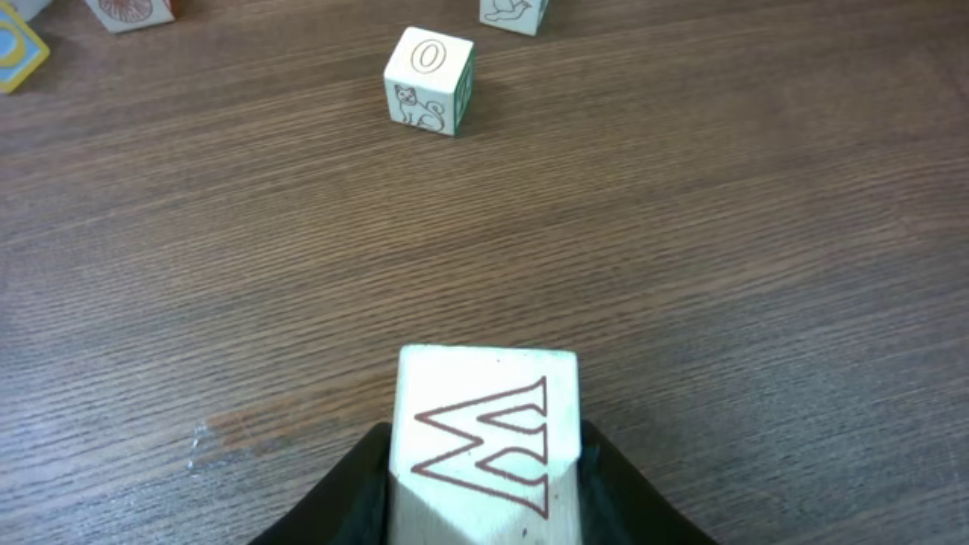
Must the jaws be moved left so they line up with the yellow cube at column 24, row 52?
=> Yep.
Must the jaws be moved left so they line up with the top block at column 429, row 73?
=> Yep.
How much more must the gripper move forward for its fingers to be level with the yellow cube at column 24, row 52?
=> 6.9 in.
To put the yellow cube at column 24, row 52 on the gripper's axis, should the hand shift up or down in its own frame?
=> Up.
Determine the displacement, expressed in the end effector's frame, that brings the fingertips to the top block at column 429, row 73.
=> Left 0.9 in, up 2.3 in, forward 5.7 in.
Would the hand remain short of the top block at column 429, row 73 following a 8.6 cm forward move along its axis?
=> Yep.
